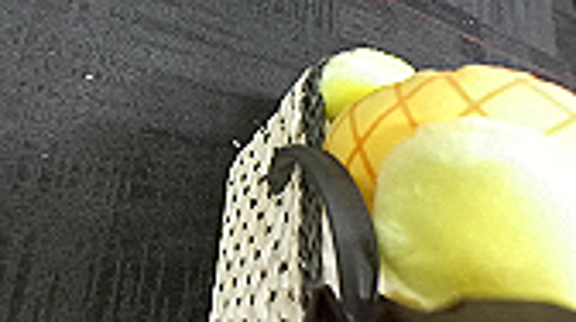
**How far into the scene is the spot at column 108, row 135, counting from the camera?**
Somewhere near 30.6 cm.

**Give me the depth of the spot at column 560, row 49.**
The spot at column 560, row 49 sits about 76.5 cm away.

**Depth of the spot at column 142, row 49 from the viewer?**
Approximately 33.3 cm.

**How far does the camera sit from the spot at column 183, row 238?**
Close to 32.1 cm.

